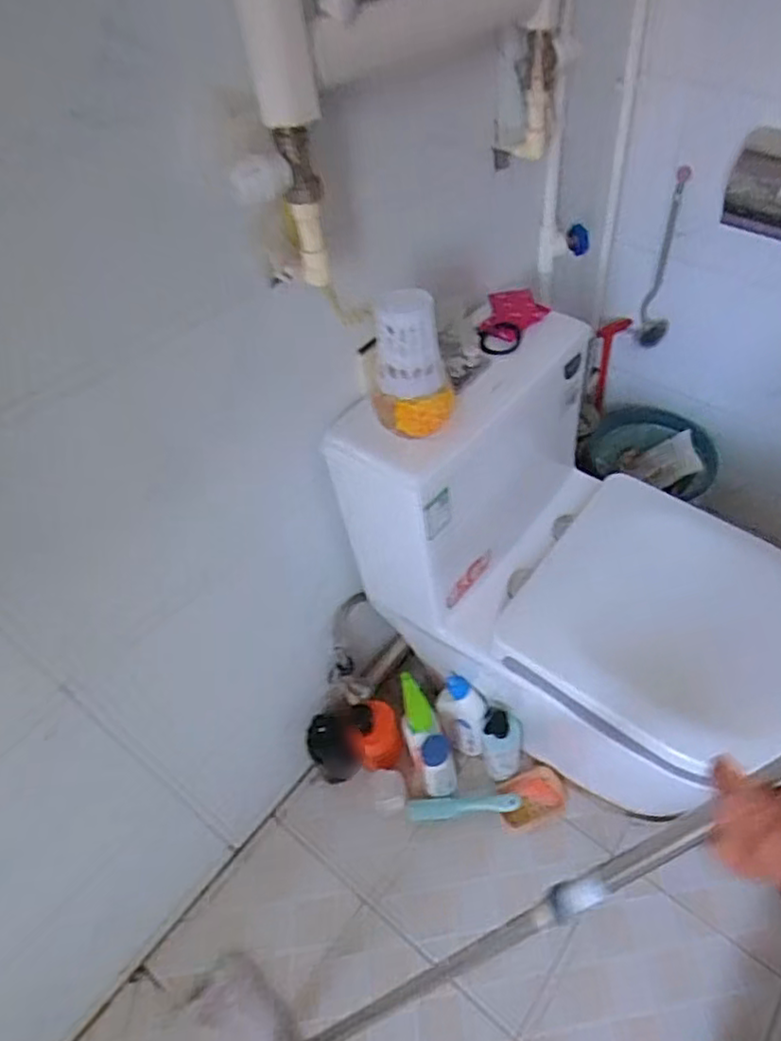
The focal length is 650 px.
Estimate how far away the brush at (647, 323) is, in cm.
128.6
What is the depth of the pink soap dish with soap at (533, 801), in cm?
118.6
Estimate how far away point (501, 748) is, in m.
1.119
